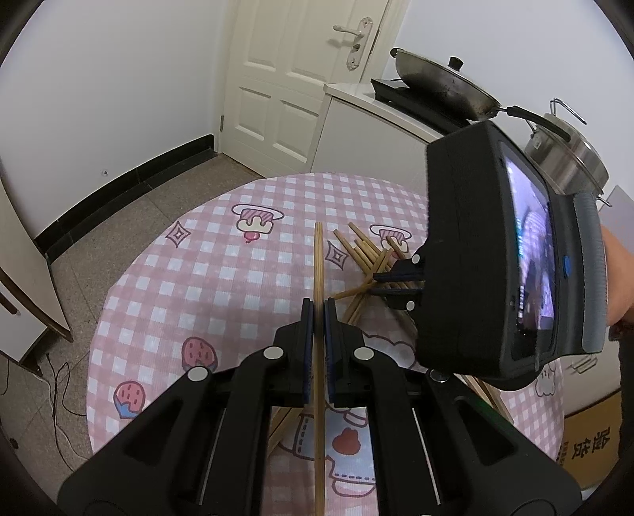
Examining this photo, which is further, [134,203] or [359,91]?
[134,203]

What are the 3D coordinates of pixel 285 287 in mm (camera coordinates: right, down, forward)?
(-27, 36, 200)

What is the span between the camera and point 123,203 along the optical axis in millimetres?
1038

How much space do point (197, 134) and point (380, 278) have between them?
64.16 inches

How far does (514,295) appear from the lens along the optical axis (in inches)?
1.90

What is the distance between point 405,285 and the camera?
7.95 inches

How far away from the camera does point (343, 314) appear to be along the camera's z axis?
19.5 cm

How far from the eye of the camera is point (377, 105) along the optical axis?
1.465ft

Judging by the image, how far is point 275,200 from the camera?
268 mm

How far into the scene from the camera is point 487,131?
63mm

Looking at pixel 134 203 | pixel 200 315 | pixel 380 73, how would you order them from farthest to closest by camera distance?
pixel 134 203 → pixel 380 73 → pixel 200 315

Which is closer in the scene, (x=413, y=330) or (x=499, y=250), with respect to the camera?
(x=499, y=250)

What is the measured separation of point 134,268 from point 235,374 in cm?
16.9

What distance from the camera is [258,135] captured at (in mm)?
1288

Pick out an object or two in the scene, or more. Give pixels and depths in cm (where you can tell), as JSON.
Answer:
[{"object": "cardboard box", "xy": [590, 436]}, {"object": "steel pot", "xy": [566, 158]}, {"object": "white door", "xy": [293, 79], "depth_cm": 97.8}, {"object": "pink checked cloth", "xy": [197, 278], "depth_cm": 18.3}, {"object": "lidded wok", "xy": [443, 83], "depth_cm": 41.1}]

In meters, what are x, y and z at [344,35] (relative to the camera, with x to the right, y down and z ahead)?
(0.103, -0.859, 0.728)

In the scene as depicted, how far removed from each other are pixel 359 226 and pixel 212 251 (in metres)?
0.159

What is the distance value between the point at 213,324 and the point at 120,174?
1.429 metres
